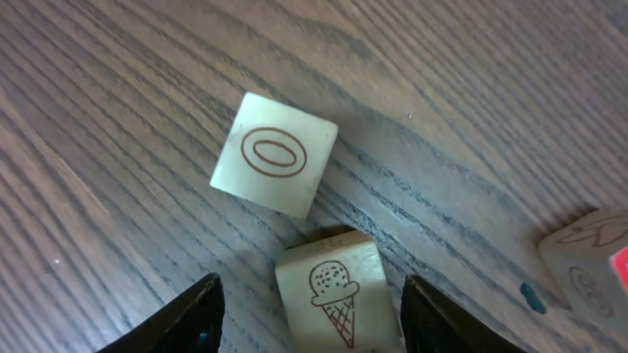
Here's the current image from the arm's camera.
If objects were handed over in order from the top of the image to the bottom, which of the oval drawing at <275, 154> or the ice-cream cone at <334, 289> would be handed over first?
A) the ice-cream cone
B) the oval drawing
B)

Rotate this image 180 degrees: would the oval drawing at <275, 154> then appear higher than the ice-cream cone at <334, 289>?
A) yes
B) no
B)

